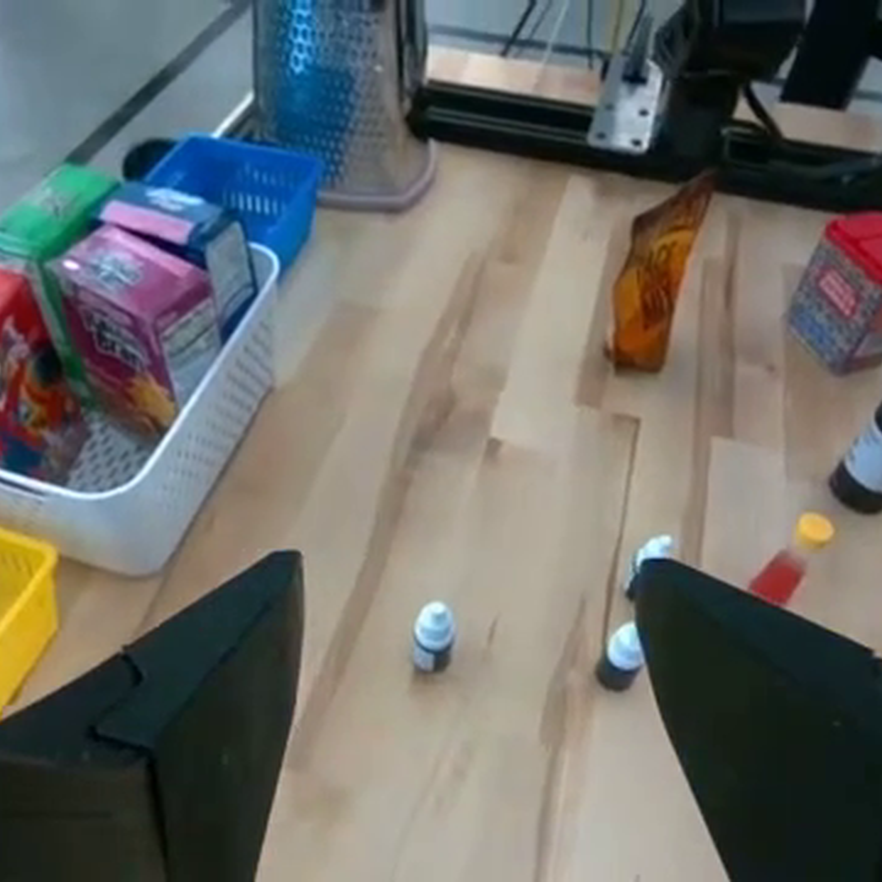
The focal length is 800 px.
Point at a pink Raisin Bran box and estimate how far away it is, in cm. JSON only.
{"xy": [135, 292], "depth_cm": 36.9}
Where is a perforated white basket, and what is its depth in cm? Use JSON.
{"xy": [113, 518], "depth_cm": 35.5}
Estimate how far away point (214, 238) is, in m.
0.41
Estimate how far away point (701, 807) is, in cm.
8.9
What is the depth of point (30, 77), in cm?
251.5
